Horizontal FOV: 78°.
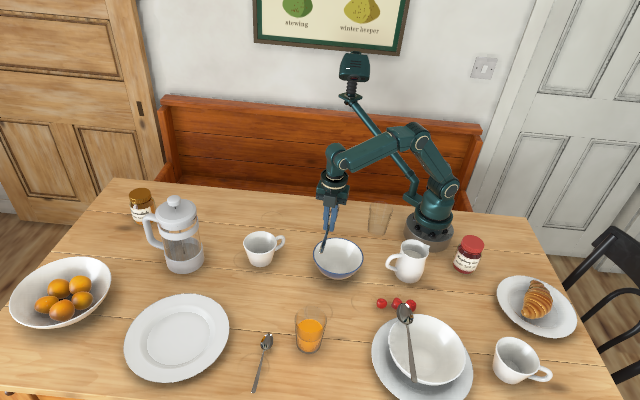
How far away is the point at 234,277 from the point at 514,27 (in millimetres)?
1381

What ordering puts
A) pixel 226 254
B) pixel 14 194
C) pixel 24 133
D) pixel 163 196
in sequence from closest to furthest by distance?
pixel 226 254
pixel 163 196
pixel 24 133
pixel 14 194

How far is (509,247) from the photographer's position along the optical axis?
1245 millimetres

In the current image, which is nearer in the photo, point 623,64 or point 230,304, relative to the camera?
point 230,304

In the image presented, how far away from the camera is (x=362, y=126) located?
1.737m

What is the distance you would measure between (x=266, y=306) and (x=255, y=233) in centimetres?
21.5

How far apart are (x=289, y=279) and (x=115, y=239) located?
52.8 centimetres

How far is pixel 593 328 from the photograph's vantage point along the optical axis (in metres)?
1.934

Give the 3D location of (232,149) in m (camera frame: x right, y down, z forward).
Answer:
(-0.411, -0.237, 1.854)

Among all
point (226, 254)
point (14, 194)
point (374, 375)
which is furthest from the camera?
point (14, 194)

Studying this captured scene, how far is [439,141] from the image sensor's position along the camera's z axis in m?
1.757

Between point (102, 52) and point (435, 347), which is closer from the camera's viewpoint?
point (435, 347)

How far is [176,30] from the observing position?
5.261 feet

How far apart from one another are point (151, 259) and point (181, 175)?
0.928 metres

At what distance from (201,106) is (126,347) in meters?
1.114

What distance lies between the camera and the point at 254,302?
3.318 ft

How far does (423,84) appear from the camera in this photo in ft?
5.482

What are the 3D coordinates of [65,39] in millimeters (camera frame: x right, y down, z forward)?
(-1028, -648, 1595)

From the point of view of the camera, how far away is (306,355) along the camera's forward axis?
90.6 cm

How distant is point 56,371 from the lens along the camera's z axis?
83.7 centimetres

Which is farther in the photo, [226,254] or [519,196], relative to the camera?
[519,196]

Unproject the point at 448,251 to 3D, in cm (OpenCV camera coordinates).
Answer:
(39.4, 15.8, 121.1)

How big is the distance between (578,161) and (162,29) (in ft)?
6.583
